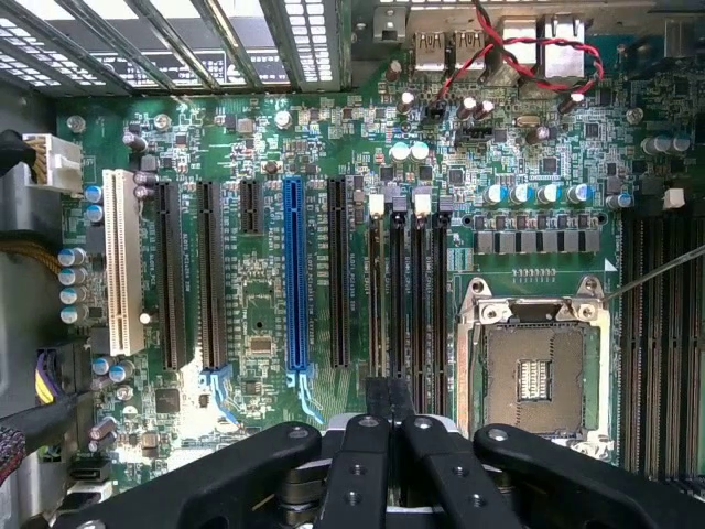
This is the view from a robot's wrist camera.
I'm wondering how far the spot at x=535, y=152 is from the spot at x=66, y=76. In centimetres, please. Around 21.8 centimeters.
distance camera the spot at x=487, y=180
In centimetres, please. Around 21.2 centimeters.
I want to know how far the spot at x=66, y=76 is from the camera. In centimetres, please. Around 18.7 centimeters.
How far is the spot at x=616, y=428 from me, looking through this camera? In centimetres, please. Around 21.9 centimeters.
How far from the camera would you say the spot at x=110, y=189 is? In centimetres, please. Around 19.7 centimeters.
